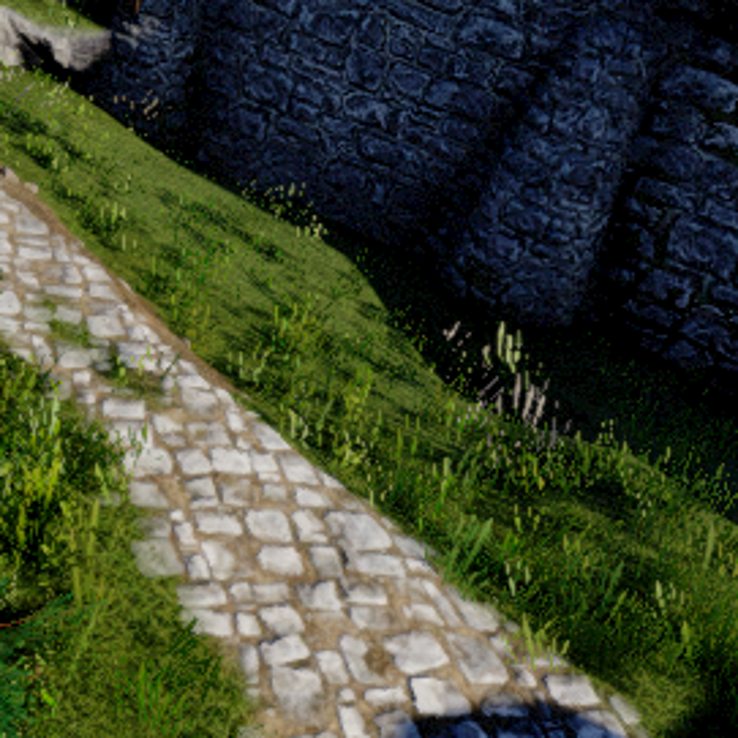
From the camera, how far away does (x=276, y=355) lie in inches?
419

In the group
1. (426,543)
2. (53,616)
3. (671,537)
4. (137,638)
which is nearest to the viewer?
(53,616)

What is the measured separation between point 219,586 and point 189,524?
58 centimetres

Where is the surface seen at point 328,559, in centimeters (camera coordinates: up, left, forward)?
(-138, 36, 690)

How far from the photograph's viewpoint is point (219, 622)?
605cm

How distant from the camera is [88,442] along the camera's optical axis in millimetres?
6781

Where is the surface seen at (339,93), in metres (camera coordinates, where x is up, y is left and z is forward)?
(5.35, 0.58, 16.48)

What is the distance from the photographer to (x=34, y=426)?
6808 mm

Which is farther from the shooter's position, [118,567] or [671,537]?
[671,537]

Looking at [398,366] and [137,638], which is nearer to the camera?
[137,638]

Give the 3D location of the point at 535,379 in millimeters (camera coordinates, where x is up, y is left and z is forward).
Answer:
(-66, -2324, 13539)

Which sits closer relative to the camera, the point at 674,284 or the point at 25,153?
the point at 25,153

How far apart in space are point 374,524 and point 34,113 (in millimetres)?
10253

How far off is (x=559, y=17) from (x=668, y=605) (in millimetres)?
10093

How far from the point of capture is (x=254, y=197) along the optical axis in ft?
52.0

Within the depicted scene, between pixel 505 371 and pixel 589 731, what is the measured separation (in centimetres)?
739

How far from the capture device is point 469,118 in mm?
15852

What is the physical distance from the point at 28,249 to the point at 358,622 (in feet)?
16.7

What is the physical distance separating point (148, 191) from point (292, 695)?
32.8ft

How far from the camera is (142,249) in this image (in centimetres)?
1152

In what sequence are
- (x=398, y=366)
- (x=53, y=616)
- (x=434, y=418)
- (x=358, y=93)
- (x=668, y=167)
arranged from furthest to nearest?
(x=358, y=93) > (x=668, y=167) > (x=398, y=366) > (x=434, y=418) > (x=53, y=616)

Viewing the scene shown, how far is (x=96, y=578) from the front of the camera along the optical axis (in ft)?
19.4

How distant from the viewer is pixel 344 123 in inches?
658
